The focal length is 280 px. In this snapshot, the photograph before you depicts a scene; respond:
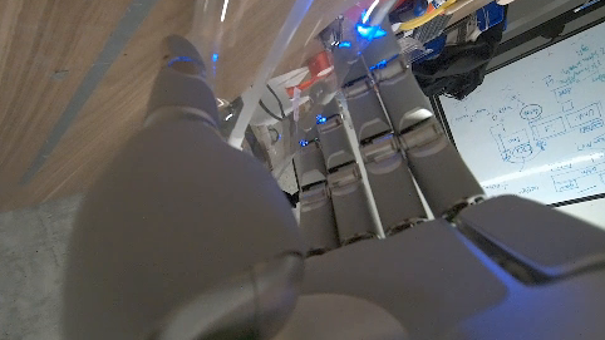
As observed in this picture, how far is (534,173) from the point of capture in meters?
1.532

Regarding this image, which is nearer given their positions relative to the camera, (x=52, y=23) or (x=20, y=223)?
(x=52, y=23)

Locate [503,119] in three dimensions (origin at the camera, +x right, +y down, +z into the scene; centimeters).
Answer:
(112.9, -25.8, 154.7)

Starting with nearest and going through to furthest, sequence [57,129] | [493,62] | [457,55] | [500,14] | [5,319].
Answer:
[57,129], [5,319], [500,14], [457,55], [493,62]

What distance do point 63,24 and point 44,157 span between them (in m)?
0.343

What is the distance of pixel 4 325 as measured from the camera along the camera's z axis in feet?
2.042

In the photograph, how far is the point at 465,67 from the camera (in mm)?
1263

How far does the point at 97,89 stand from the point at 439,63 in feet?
4.492

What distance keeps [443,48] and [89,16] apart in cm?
139.9

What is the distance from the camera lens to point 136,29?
27.0 centimetres

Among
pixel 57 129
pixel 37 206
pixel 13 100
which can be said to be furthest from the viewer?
pixel 37 206

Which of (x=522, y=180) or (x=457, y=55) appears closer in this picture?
(x=457, y=55)

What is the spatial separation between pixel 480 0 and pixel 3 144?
1042mm

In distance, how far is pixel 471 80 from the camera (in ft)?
4.490

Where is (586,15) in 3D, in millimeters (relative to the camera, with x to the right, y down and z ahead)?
(1346, -671, 1305)

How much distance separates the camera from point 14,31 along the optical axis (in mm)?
220

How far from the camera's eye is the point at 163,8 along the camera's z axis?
0.258m

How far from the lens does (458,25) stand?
3.875 feet

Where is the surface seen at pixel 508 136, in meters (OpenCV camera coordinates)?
(1.161, -0.174, 1.552)

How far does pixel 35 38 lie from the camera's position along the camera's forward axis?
233 mm

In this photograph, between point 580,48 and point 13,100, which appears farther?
point 580,48

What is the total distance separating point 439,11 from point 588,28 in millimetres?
1228

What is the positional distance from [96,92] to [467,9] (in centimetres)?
96.0
